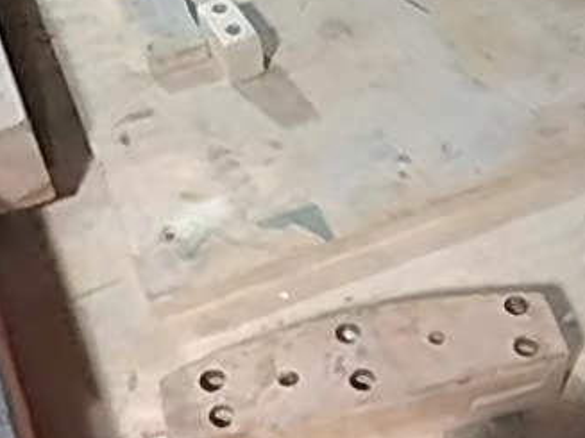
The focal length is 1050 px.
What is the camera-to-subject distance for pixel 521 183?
0.795 meters

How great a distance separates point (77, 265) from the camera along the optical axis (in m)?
0.795

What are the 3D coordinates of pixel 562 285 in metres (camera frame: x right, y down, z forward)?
(0.196, 0.048, 0.747)

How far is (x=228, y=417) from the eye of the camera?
2.092ft

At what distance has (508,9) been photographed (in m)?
0.908

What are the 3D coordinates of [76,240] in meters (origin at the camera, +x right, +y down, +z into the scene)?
(-0.159, 0.016, 0.808)

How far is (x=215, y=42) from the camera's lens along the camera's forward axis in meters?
0.863

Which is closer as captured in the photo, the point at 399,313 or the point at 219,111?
the point at 399,313

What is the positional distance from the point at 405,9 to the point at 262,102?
164mm

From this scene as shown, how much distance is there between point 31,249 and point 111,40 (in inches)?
7.86

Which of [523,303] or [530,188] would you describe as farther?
[530,188]

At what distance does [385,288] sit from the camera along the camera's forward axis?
30.08 inches

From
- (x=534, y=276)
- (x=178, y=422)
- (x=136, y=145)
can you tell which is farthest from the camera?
(x=136, y=145)

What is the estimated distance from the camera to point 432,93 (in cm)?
85.4

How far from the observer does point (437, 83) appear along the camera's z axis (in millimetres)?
863

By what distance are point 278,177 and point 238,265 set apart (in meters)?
0.080

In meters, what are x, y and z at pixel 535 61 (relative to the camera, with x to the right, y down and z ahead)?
(0.205, -0.133, 0.869)

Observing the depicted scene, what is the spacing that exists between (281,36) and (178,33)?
0.087m

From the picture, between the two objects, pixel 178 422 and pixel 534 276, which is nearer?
pixel 178 422

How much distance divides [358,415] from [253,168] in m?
0.248

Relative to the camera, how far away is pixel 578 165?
0.801m

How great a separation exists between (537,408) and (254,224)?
24.5 centimetres

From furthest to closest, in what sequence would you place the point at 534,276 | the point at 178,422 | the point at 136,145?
the point at 136,145 → the point at 534,276 → the point at 178,422
